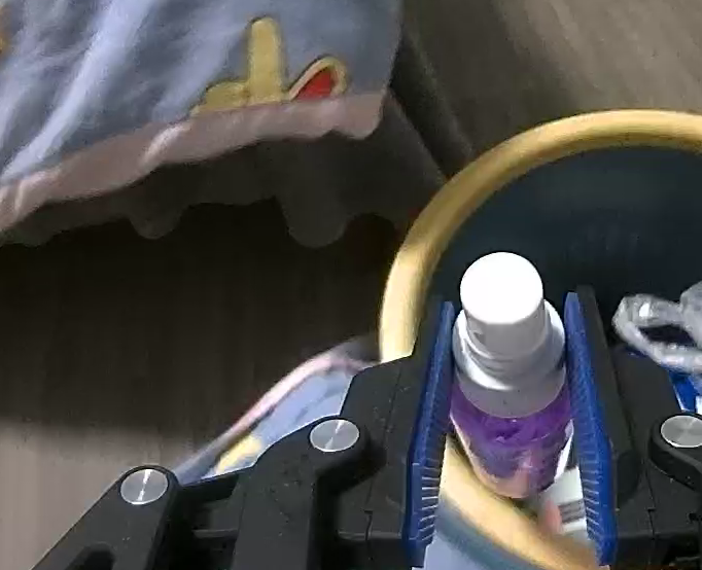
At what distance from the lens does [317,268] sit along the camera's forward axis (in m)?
0.653

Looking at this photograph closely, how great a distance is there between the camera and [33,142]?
14.53 inches

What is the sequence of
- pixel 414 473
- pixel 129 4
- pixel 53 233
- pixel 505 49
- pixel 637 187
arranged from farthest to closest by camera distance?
pixel 505 49 > pixel 53 233 > pixel 637 187 > pixel 129 4 > pixel 414 473

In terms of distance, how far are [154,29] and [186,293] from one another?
422 mm

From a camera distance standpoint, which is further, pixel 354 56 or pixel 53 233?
pixel 53 233

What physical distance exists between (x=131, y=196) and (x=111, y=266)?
0.273 metres

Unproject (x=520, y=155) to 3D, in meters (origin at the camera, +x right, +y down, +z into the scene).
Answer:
(0.093, -0.071, 0.333)

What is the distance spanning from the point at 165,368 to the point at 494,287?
1.887 feet

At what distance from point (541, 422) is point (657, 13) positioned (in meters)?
0.854

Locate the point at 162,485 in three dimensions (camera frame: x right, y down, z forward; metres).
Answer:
(-0.025, 0.026, 0.075)

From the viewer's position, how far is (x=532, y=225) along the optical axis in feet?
1.197

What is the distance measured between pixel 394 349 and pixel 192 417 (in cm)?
37.3

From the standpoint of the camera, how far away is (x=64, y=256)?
2.443ft

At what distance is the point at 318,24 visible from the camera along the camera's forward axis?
258 millimetres

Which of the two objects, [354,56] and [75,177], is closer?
[354,56]

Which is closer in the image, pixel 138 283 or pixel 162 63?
pixel 162 63

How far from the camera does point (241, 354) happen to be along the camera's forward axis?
2.041 ft

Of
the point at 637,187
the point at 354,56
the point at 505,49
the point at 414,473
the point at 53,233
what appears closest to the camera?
the point at 414,473

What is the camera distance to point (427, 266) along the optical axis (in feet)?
1.022

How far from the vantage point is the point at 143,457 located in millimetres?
587

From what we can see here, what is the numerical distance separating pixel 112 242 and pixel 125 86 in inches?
18.46

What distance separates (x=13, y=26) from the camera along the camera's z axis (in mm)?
344

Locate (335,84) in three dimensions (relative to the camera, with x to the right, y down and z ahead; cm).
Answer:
(-0.9, -8.6, 26.7)
